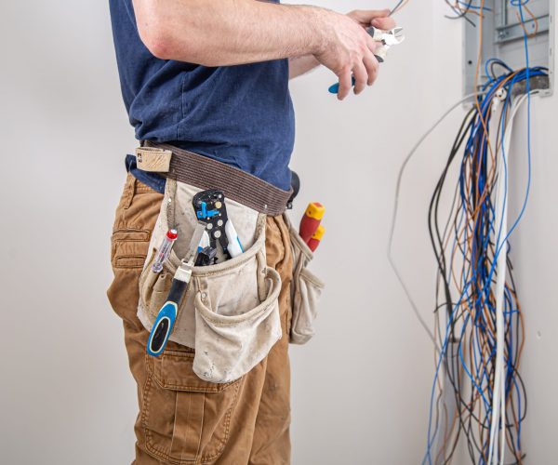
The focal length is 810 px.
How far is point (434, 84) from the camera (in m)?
2.336
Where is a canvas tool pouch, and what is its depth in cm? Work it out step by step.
Position in the image: (216, 291)
Edges: (179, 181), (242, 375)
Span in the image = sqrt((242 - 179)**2 + (375 - 181)**2) = 204 px
Physical span ~ 35.6 cm
Depth = focal length * physical span / span in the image = 810 * 35.6 / 204 = 141.4 cm
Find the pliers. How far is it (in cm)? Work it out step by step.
Position in the image: (381, 49)
Edges: (331, 93), (401, 27)
Span in the image = sqrt((401 - 331)**2 + (93 - 27)**2) = 96 px
Physical span ~ 18.8 cm
Depth = focal length * physical span / span in the image = 810 * 18.8 / 96 = 158.6 cm
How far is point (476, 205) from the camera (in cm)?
211.3
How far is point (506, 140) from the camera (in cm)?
201.1
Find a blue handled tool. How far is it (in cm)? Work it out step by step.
Position in the image: (174, 298)
Edges: (152, 355), (203, 222)
Span in the image = sqrt((203 - 152)**2 + (355 - 222)**2) = 142 px
Physical span ~ 23.6 cm
Depth = focal length * physical span / span in the image = 810 * 23.6 / 142 = 134.6 cm
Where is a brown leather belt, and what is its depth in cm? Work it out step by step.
Position in the image: (212, 176)
Edges: (138, 150), (286, 202)
Span in the image = sqrt((286 - 138)**2 + (202 - 150)**2) = 157 px
Physical span ~ 28.1 cm
Depth = focal length * physical span / span in the image = 810 * 28.1 / 157 = 145.0 cm
